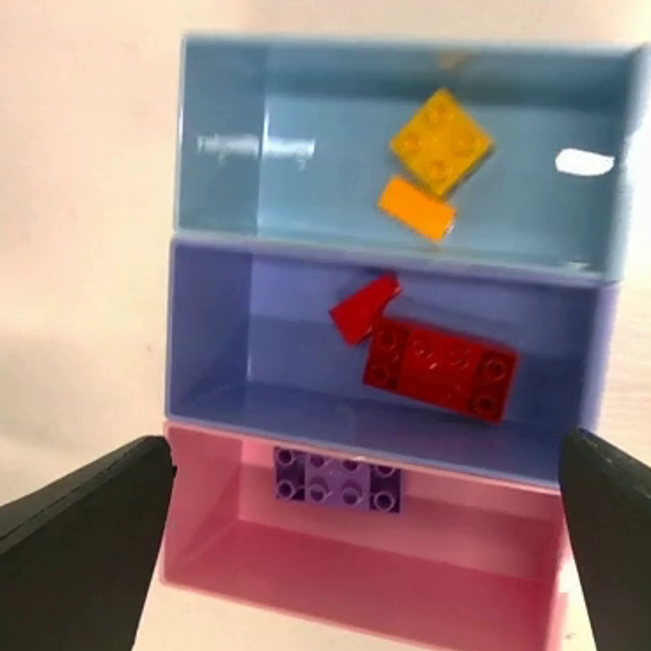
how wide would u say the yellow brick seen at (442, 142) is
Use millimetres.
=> 32 millimetres.
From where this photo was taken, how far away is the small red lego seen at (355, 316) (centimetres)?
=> 31.0 centimetres.
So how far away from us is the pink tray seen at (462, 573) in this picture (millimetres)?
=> 326 millimetres.
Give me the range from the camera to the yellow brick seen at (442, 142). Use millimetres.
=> 285 millimetres.
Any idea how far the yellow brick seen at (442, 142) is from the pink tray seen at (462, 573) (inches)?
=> 7.6 inches.
